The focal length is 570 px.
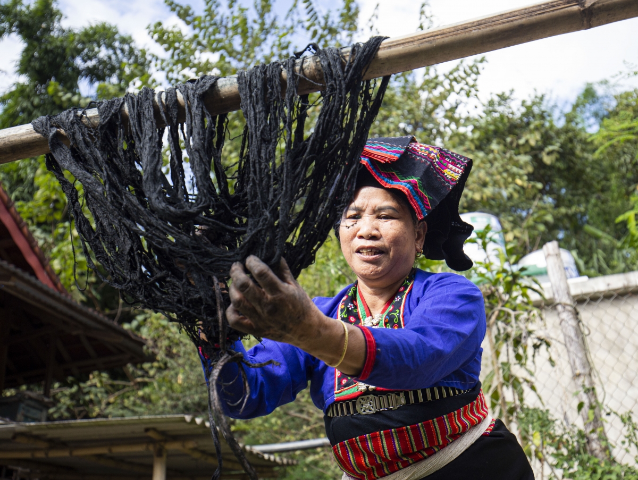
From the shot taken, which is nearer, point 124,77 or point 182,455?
point 182,455

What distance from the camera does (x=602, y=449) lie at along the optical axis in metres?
3.37

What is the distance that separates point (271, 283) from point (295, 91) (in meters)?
0.59

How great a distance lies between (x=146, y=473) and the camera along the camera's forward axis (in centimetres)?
664

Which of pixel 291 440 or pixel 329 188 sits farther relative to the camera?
pixel 291 440

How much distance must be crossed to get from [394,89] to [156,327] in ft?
16.4

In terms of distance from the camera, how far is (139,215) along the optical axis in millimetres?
1362

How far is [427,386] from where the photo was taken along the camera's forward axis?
4.65ft

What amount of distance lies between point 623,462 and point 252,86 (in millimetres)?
4505

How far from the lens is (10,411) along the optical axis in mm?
5820

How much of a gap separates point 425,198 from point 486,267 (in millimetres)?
2268

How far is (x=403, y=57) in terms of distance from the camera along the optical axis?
1.48m

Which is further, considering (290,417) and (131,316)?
(131,316)

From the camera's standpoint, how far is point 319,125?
1.40 m

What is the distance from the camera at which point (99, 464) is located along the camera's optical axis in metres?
5.76

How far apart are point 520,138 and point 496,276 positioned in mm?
9276

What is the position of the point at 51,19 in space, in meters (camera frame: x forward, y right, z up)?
(16.17, -7.62, 6.29)

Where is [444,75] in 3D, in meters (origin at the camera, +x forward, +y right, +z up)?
(7.34, 1.62, 2.13)

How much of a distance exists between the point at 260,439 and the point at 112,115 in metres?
6.49

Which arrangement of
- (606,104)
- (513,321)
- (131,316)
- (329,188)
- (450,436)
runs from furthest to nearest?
(606,104) → (131,316) → (513,321) → (450,436) → (329,188)

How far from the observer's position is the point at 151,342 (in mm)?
7777

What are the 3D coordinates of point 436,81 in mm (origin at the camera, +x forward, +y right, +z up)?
(7543, 1566, 2113)

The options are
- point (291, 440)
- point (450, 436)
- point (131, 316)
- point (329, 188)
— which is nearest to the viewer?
point (329, 188)
